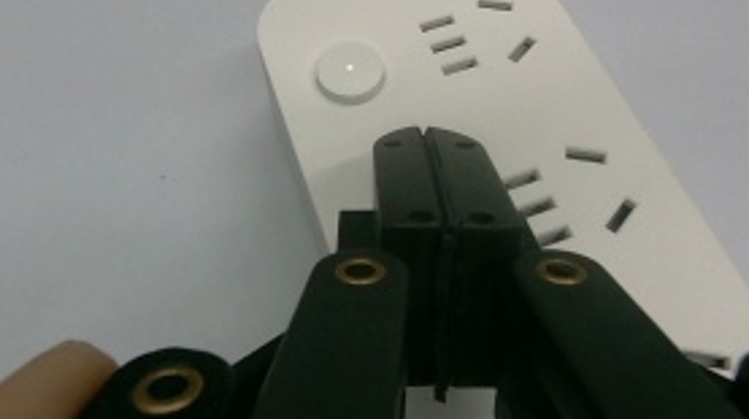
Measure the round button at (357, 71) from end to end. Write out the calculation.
Actual size ≈ 1.5 cm
Edges: (315, 71), (382, 71)
Size in the image = 382 - 315 = 67 px
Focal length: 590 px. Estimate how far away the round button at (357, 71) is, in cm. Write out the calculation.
Depth = focal length · actual size / size in the image = 590 · 1.5 / 67 = 13.2 cm
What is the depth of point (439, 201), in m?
0.087
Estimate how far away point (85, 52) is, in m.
0.178
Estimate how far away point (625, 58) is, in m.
0.168
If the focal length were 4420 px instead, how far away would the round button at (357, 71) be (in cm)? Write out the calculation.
Depth = focal length · actual size / size in the image = 4420 · 1.5 / 67 = 99.0 cm
